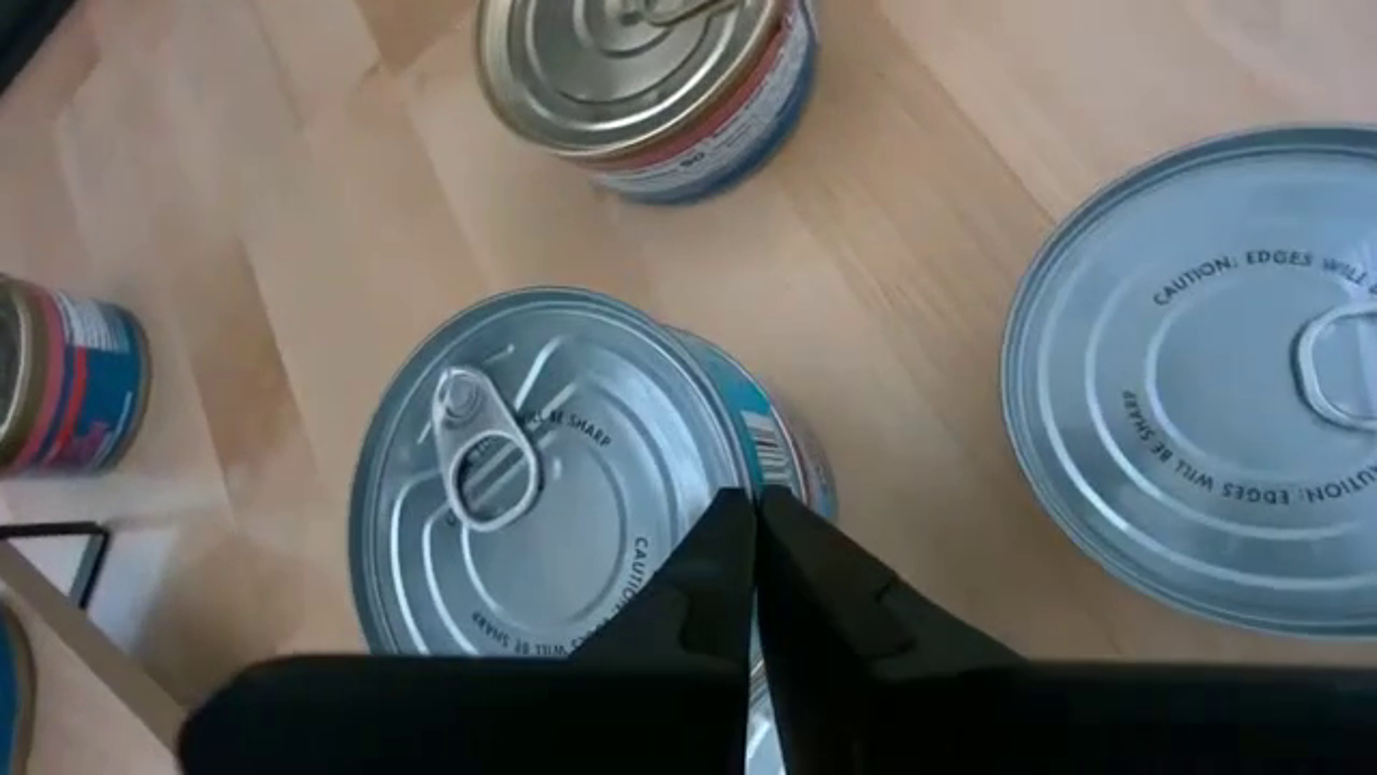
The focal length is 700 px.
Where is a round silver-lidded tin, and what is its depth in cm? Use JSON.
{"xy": [1193, 332], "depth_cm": 12.3}
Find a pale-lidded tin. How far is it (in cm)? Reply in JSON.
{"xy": [652, 87], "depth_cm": 16.3}
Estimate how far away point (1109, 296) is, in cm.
12.8
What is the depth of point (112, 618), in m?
0.286
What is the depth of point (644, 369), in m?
0.119
